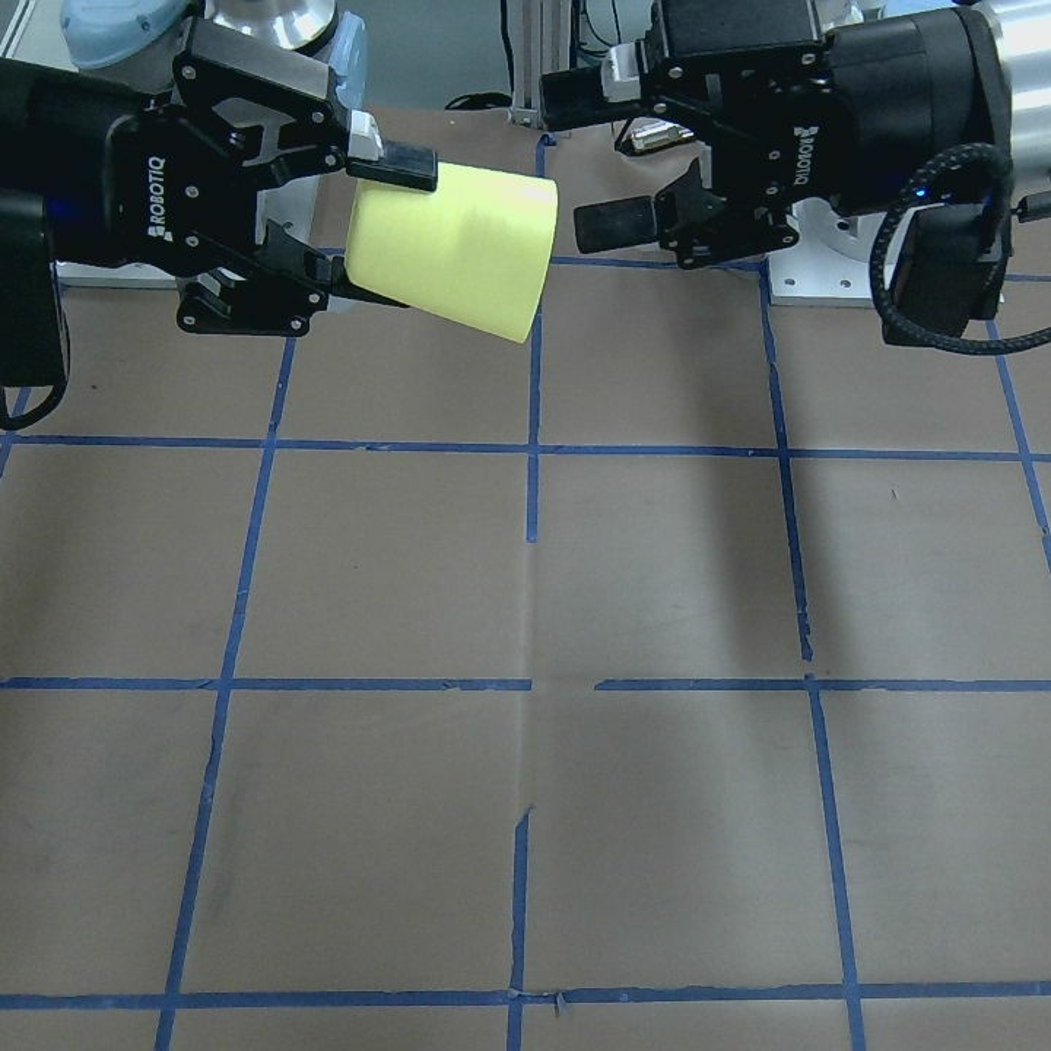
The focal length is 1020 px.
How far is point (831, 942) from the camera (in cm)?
76.6
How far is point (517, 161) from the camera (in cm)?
115.8
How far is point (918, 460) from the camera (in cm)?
98.8
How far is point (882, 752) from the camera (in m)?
0.837
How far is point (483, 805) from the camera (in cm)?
80.1
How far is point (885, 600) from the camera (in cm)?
90.5
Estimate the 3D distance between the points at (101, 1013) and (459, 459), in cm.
52.1
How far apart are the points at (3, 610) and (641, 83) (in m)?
0.756
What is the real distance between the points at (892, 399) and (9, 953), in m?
0.889
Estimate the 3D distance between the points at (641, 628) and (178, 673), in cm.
38.8
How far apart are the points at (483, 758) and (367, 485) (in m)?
0.286
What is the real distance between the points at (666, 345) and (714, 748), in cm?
42.5
